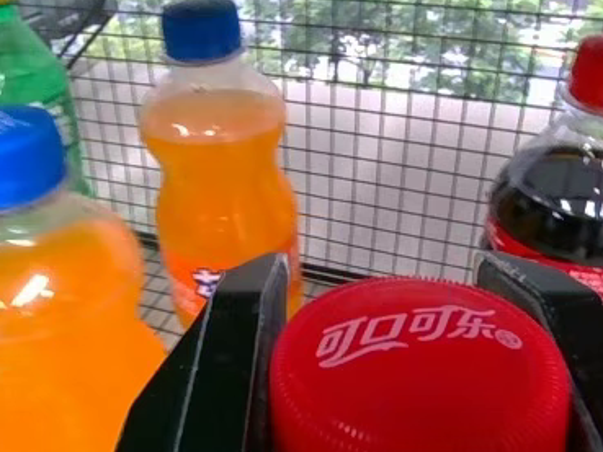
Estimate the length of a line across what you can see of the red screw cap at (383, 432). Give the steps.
Actual size: about 2.8 cm
Opposite edges: (275, 432), (566, 432)
Size in pixels = 566 - 275 = 291 px
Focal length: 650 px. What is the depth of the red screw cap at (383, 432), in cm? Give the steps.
Depth = focal length * actual size / size in pixels = 650 * 2.8 / 291 = 6.3 cm
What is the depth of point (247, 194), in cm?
25.8
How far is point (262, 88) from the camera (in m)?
0.26
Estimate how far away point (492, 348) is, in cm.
6.6
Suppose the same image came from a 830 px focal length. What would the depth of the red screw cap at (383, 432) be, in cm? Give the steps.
Depth = focal length * actual size / size in pixels = 830 * 2.8 / 291 = 8.0 cm
